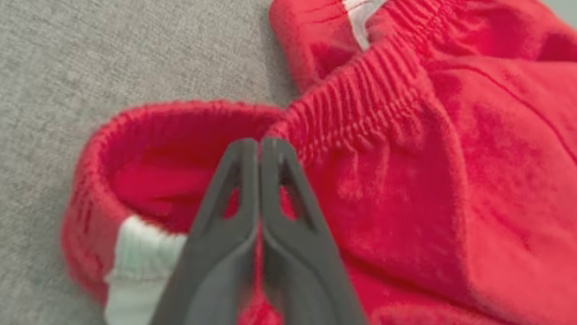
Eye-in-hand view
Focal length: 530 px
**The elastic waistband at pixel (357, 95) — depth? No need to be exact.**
roughly 129 millimetres

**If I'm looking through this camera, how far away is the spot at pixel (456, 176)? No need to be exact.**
roughly 125 millimetres

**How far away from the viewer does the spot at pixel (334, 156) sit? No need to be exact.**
roughly 132 millimetres

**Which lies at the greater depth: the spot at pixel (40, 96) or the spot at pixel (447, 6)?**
the spot at pixel (447, 6)

